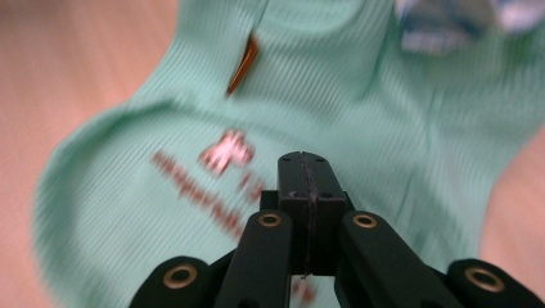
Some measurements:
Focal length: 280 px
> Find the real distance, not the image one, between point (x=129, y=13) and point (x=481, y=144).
8.7 inches
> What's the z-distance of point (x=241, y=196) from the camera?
5.0 inches
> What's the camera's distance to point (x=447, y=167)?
5.1 inches
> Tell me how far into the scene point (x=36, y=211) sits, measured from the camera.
5.1 inches
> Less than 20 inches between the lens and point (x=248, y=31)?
Yes
